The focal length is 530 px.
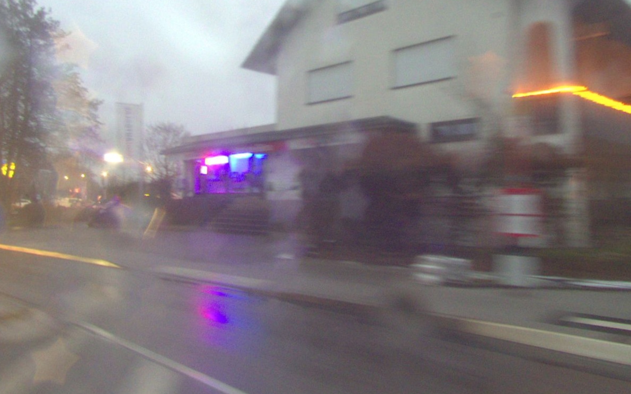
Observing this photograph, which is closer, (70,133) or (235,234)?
(235,234)

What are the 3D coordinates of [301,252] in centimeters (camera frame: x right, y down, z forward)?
(-37, 141, 1394)

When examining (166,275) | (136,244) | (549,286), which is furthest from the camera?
(136,244)

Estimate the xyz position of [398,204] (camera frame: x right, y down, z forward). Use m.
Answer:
(2.11, 0.19, 13.53)

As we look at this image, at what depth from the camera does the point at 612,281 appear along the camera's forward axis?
388 inches

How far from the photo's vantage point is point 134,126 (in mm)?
25219

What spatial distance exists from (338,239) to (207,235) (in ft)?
23.3

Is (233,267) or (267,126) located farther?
(267,126)

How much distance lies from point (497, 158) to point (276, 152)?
1407 cm

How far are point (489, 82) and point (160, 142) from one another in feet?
103

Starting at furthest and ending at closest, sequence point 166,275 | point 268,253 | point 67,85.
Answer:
point 67,85 > point 268,253 > point 166,275

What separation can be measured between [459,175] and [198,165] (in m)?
17.9

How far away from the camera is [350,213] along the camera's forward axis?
15.8 metres

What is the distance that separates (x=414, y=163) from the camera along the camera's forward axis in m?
12.1

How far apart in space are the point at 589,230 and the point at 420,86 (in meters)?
8.37

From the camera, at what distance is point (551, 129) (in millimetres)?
14695

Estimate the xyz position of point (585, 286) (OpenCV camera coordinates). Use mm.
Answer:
(4663, 1511, 9155)

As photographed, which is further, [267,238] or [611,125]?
[267,238]

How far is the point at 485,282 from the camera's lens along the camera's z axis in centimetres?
934

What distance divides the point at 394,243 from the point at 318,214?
2778mm

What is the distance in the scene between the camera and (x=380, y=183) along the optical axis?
1336 cm

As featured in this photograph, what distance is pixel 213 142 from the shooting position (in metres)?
25.3

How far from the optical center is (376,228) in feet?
45.8
